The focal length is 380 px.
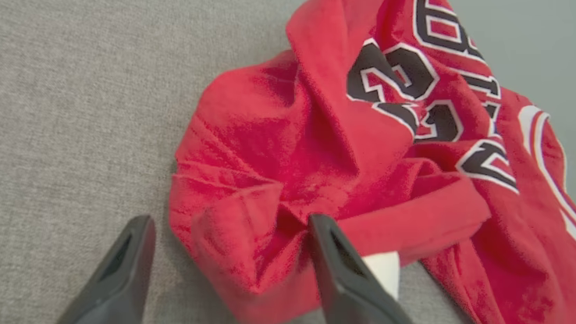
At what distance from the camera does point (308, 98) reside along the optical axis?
13.5 centimetres

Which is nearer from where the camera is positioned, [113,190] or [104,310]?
[104,310]

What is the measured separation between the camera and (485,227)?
196 mm

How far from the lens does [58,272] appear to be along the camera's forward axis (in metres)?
0.111

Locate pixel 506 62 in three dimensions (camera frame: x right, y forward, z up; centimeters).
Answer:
(41.6, 78.9, 19.1)

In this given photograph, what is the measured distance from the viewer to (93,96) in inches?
6.12

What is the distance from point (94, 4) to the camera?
193 mm

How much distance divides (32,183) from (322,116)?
10.3 centimetres

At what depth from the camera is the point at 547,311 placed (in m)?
0.180

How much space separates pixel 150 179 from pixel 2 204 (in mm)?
50

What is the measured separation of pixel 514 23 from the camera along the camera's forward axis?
0.718 metres

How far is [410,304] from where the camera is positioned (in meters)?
0.174

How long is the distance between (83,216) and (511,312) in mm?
186

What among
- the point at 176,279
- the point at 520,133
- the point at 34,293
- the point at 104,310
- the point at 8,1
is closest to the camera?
the point at 104,310

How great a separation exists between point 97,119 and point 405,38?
18.0 cm

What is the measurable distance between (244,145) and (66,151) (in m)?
0.067

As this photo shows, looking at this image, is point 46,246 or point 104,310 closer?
point 104,310

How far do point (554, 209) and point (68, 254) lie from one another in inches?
11.33

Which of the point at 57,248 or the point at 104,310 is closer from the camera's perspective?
the point at 104,310

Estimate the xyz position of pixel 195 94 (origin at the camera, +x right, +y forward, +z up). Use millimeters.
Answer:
(-45, 186, 33)

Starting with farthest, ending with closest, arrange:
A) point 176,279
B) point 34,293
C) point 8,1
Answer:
point 8,1
point 176,279
point 34,293

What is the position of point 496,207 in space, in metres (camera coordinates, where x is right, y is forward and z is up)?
(0.098, 0.194, -0.022)

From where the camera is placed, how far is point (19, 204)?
4.56 inches
